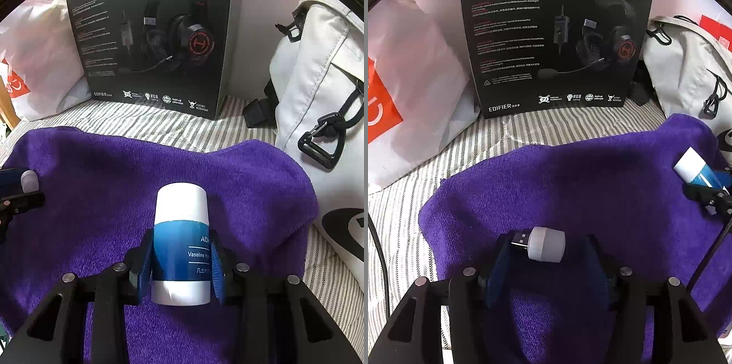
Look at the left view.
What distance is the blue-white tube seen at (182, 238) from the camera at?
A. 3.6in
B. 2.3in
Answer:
A
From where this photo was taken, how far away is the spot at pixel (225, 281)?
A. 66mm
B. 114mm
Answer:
A
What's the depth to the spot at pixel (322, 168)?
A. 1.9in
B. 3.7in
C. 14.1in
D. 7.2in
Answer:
B
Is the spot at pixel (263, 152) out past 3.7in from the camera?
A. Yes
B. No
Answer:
A
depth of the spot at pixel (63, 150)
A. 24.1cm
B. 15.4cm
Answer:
B
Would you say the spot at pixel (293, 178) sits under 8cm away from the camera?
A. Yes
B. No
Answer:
B
